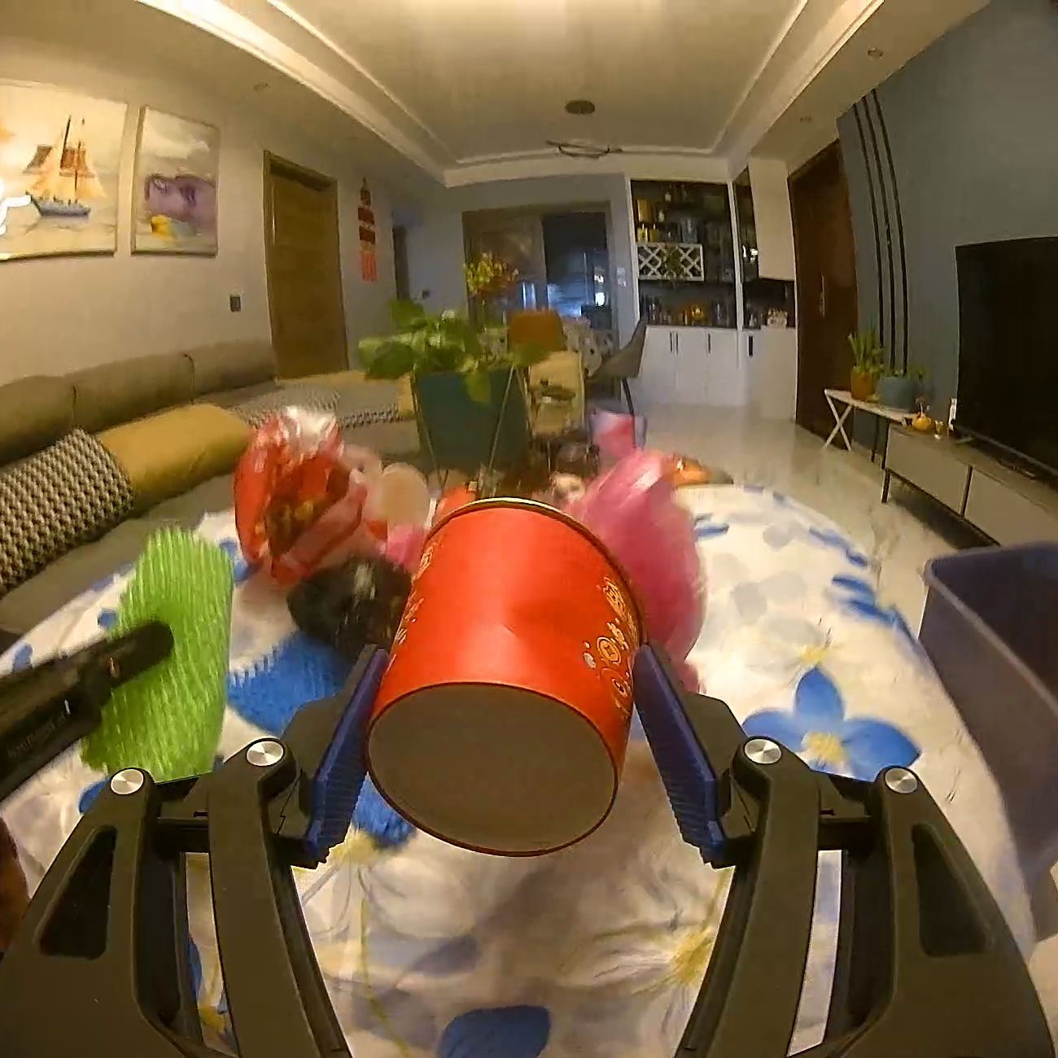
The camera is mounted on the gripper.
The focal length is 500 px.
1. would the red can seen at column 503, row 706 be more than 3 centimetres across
yes
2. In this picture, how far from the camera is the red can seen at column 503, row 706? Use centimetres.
8.6 centimetres
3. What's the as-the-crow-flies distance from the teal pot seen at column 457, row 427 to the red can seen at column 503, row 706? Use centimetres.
65.6 centimetres
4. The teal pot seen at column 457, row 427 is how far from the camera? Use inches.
28.0 inches
